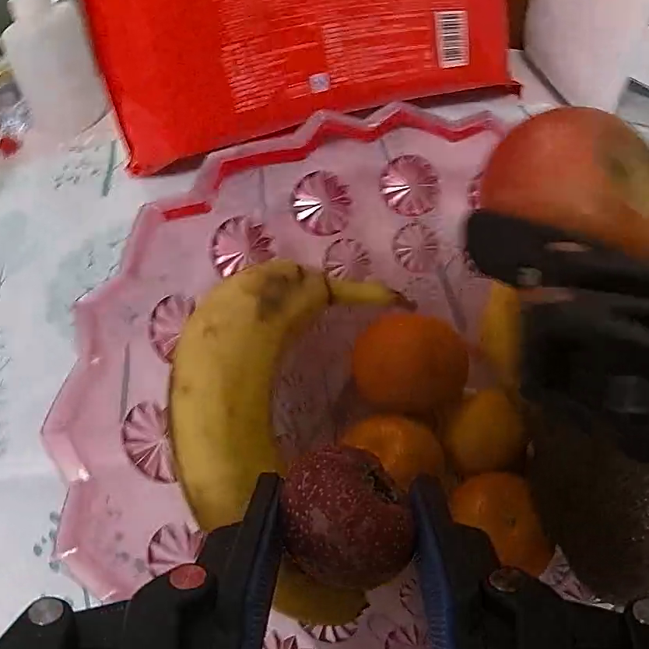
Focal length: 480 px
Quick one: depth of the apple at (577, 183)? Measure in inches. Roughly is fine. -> 4in
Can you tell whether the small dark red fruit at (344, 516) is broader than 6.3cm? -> no
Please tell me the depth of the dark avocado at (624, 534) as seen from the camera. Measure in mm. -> 117mm
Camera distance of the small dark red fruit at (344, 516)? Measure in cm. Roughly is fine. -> 10cm
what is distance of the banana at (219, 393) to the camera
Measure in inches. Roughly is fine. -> 5in
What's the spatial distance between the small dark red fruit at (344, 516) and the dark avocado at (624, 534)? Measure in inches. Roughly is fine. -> 3in
